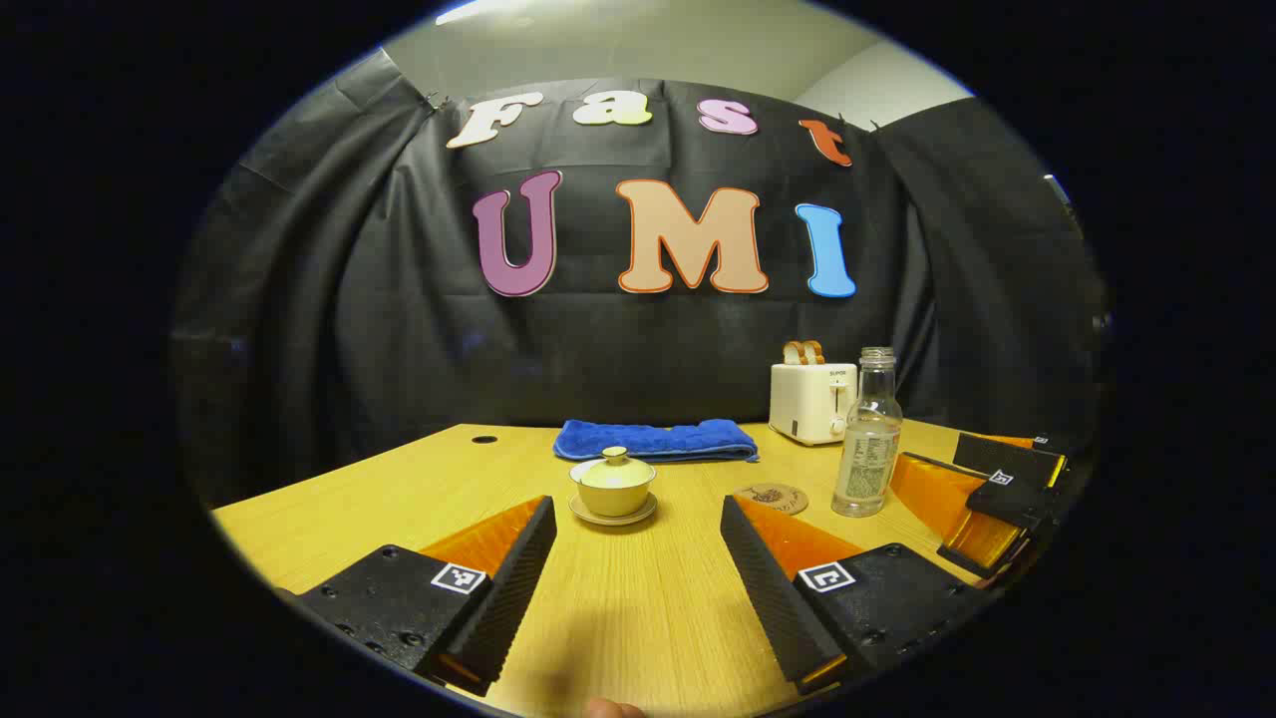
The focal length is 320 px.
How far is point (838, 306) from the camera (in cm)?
65.4
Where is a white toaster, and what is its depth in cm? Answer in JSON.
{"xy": [811, 400], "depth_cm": 47.2}
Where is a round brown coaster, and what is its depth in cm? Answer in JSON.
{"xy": [773, 497], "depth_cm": 30.6}
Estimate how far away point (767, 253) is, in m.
0.648
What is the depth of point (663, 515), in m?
0.290
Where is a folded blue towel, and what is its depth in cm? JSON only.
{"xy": [654, 440], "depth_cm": 47.2}
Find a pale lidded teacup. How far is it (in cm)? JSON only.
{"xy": [613, 483], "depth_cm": 26.1}
